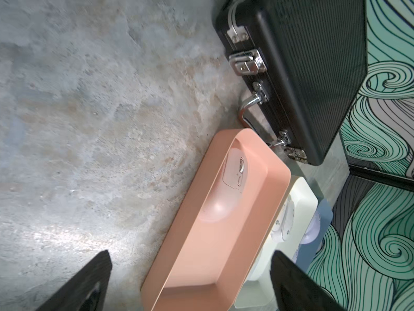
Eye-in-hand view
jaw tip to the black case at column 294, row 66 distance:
21.9 cm.
